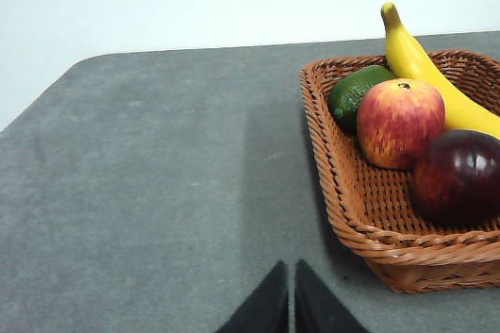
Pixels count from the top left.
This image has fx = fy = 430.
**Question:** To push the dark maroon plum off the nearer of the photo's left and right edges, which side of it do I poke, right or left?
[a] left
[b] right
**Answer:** a

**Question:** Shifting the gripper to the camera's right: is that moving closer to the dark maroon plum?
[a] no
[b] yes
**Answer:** b

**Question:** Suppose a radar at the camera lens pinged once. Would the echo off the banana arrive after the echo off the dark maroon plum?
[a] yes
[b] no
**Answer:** a

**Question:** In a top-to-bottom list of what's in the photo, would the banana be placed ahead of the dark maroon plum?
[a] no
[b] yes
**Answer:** b

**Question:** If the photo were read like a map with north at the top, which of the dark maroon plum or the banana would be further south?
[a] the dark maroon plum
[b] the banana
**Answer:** a

